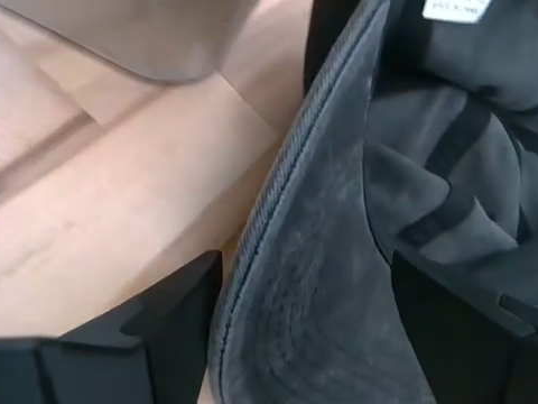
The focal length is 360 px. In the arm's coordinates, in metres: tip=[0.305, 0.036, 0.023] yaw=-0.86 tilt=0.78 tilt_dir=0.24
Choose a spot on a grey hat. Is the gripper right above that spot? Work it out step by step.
Grey hat: pixel (454, 157)
Going straight down, the gripper lands at: (294, 273)
Gap right in the picture ≈ 0.087 m
Gap up in the picture ≈ 0.060 m
Picture right, in the arm's axes = (cos(yaw), sin(yaw)) = (cos(-0.86), sin(-0.86)) = (0.652, -0.758)
Picture up, in the arm's axes = (-sin(yaw), cos(yaw)) = (0.758, 0.652)
Move = gap right * picture right + gap up * picture up = 0.087 * (0.652, -0.758) + 0.060 * (0.758, 0.652) = (0.102, -0.027) m
New position = tip + move = (0.305, 0.036) + (0.102, -0.027) = (0.407, 0.009) m
Length of the move = sqrt(0.102^2 + (-0.027)^2) = 0.106 m
Lined up (within 0.02 m)? 0.106 >= 0.02, so no
